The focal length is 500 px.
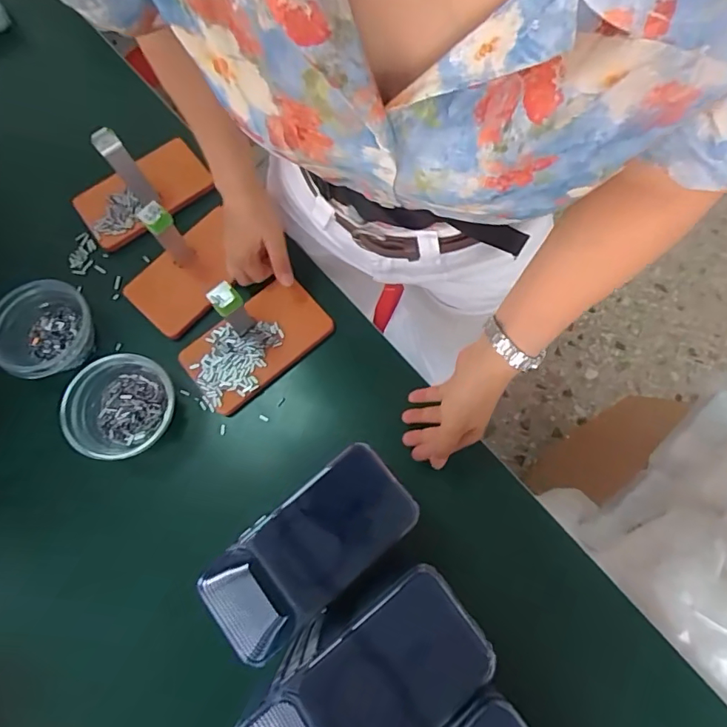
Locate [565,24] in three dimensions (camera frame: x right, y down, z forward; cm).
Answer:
(7.1, -11.9, 16.7)

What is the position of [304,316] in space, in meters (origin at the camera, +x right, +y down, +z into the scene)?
(-0.072, -0.060, 0.611)

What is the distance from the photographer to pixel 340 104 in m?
0.235

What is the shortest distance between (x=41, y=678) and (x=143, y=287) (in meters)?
0.458

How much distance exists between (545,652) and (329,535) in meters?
0.253

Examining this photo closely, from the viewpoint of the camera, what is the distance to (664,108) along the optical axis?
7.92 inches

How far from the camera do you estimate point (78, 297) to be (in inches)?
22.32

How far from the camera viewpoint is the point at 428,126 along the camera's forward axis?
233 millimetres

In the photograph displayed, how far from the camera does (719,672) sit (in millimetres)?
510

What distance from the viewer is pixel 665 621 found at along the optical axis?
0.531m

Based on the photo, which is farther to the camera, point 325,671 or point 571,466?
point 571,466

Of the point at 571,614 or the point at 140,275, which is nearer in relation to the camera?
the point at 571,614

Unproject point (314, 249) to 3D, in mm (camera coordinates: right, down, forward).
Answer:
(-62, -145, 622)

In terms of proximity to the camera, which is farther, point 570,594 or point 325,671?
point 570,594

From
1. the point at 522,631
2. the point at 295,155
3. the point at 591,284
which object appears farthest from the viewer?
the point at 522,631

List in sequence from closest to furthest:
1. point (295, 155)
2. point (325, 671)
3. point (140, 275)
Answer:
point (295, 155)
point (325, 671)
point (140, 275)

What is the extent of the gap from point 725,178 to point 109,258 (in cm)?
64.9

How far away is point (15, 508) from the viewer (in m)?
0.616

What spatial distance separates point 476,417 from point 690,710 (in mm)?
342

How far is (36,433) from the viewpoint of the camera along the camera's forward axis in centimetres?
63.8

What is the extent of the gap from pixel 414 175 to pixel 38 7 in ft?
2.969

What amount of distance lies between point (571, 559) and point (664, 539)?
20.5cm

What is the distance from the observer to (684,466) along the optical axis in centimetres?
76.3
